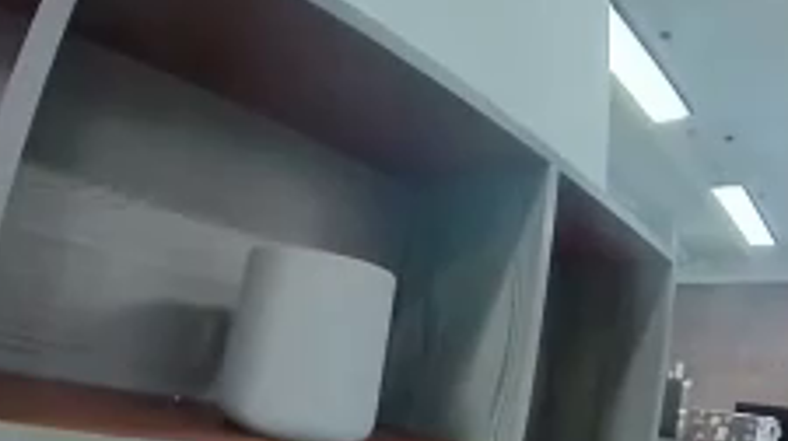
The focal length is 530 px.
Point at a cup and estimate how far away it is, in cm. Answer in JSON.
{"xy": [309, 341], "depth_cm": 24.8}
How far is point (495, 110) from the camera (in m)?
0.31
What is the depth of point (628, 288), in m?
0.53
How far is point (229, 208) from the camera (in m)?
0.35
